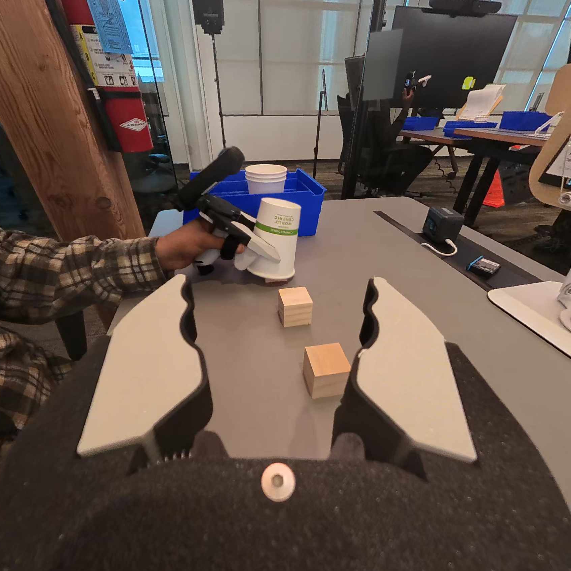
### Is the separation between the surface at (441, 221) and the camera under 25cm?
no

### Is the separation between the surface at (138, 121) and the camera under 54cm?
no

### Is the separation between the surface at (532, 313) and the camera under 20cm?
no

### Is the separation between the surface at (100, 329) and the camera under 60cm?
no

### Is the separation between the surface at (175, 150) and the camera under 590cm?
yes

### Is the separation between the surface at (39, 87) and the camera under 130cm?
yes

